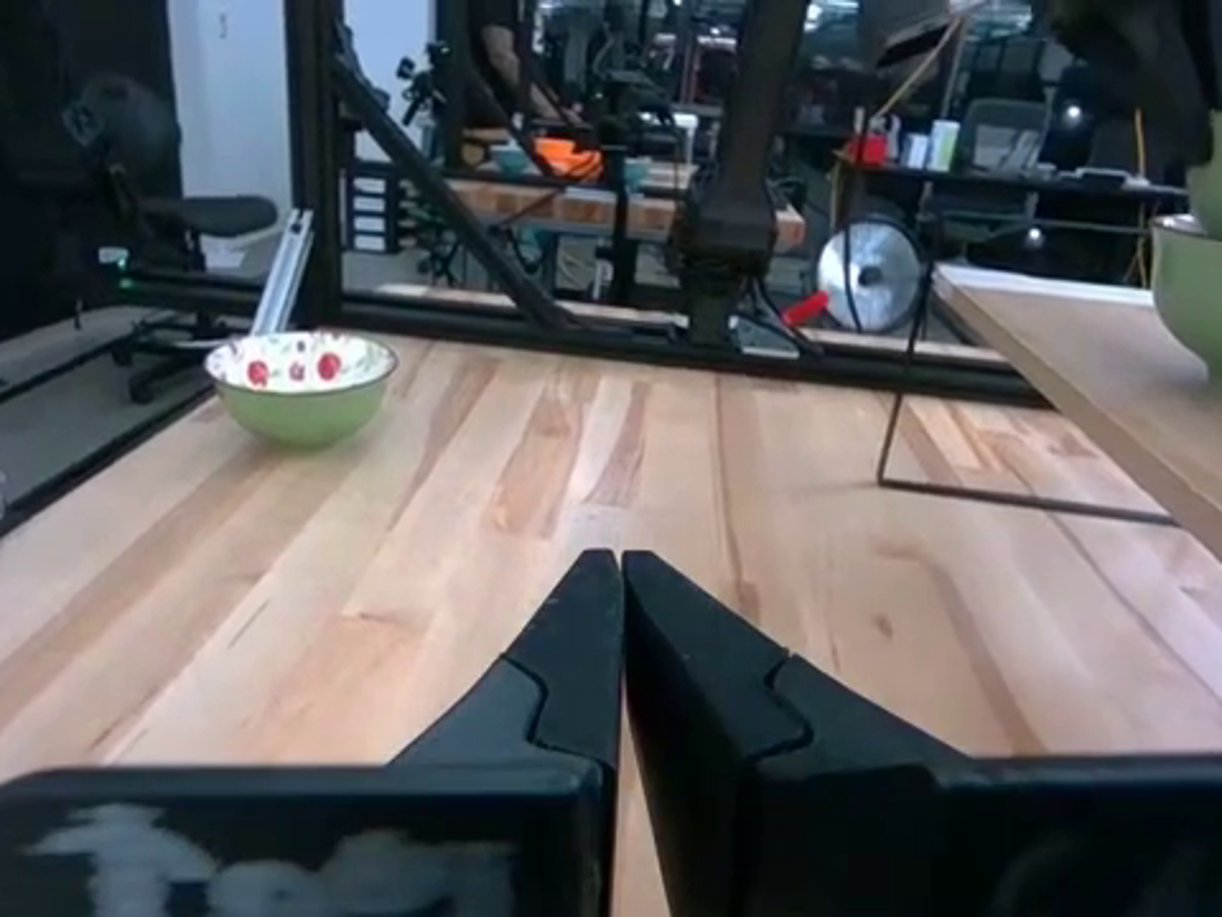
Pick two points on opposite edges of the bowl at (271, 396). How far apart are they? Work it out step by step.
Actual size ≈ 9.9 cm
Opposite edges: (217, 389), (383, 389)
Size in pixels = 383 − 217 = 166 px
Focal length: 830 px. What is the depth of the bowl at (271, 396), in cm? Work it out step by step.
Depth = focal length × actual size ÷ size in pixels = 830 × 9.9 ÷ 166 = 49.5 cm
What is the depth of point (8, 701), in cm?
31.9
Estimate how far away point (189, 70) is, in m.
2.94
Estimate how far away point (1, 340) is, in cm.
279.2
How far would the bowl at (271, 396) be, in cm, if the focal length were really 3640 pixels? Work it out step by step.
Depth = focal length × actual size ÷ size in pixels = 3640 × 9.9 ÷ 166 = 217.1 cm
